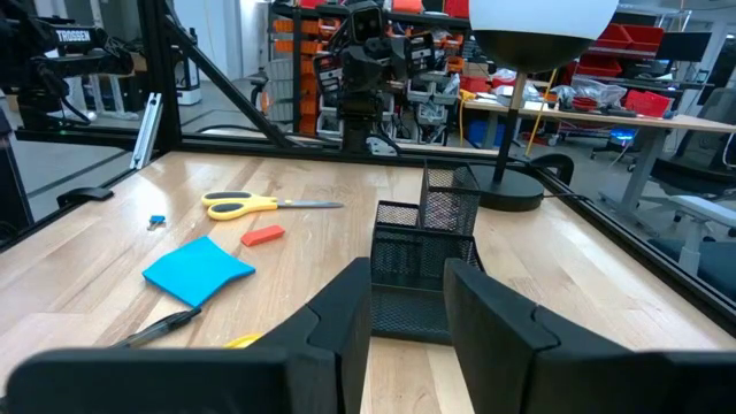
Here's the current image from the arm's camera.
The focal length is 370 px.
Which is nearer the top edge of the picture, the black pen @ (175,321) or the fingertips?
the fingertips
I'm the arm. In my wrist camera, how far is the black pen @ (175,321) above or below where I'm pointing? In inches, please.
5.4 inches down
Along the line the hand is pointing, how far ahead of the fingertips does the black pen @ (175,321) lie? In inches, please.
6.0 inches
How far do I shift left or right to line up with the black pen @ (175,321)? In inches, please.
6.7 inches left
